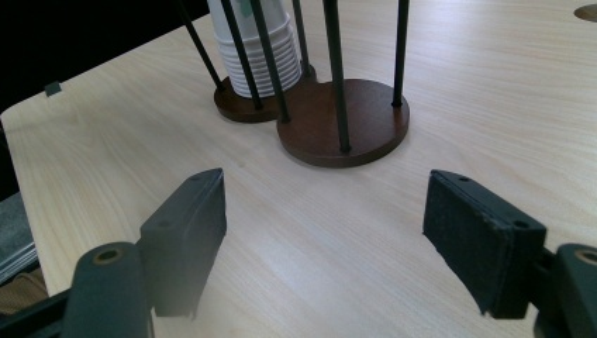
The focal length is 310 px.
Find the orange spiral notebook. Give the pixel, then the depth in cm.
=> Not found
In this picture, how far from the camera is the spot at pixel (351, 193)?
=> Approx. 20.4 cm
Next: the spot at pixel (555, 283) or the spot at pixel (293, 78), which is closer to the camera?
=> The spot at pixel (555, 283)
